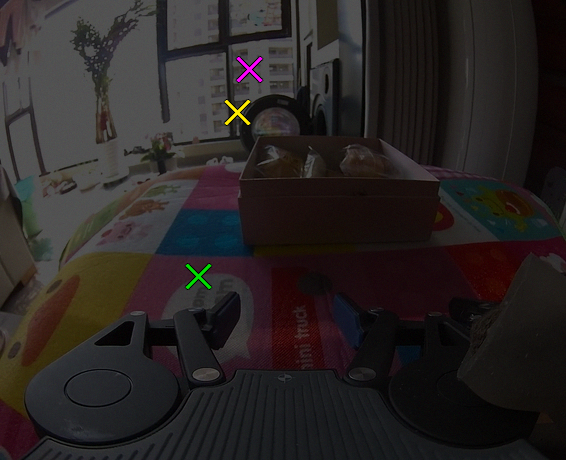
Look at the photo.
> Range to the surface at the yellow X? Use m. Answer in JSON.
{"estimate_m": 2.4}
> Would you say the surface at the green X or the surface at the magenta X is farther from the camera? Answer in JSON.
{"estimate": "surface at the magenta X"}
